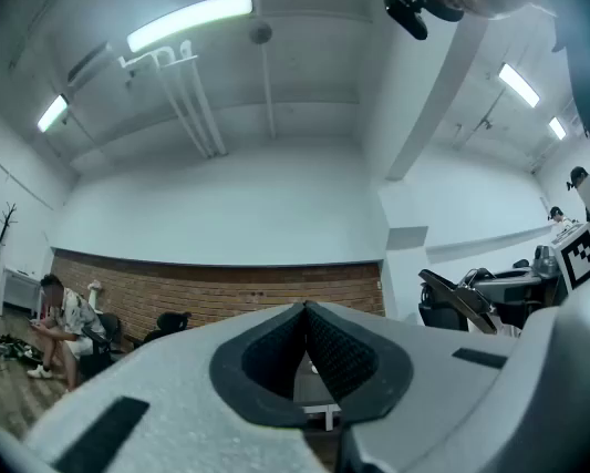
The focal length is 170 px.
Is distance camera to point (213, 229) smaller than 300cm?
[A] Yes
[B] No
A
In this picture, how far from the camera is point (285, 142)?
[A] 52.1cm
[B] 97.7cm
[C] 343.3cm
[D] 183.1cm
D
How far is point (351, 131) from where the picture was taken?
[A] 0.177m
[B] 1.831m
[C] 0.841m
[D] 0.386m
B
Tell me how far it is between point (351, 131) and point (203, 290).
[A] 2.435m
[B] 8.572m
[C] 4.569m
A
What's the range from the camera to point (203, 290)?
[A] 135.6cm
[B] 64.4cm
A
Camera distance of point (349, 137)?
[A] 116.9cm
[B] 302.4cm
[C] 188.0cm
C
